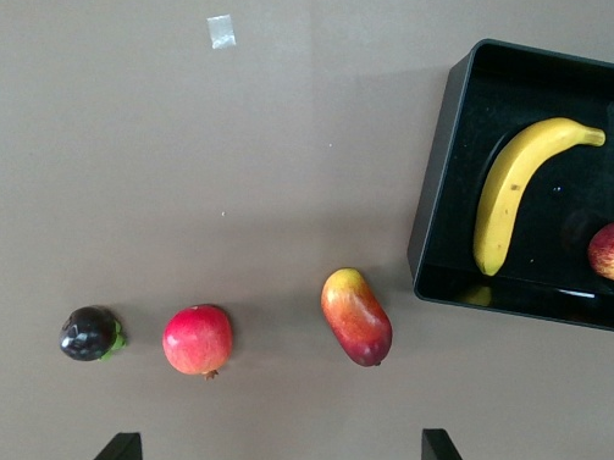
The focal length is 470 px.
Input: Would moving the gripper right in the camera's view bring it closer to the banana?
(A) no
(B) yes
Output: B
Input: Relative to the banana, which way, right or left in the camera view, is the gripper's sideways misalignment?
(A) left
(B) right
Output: A
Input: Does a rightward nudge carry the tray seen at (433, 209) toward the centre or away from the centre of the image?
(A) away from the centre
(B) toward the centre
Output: A
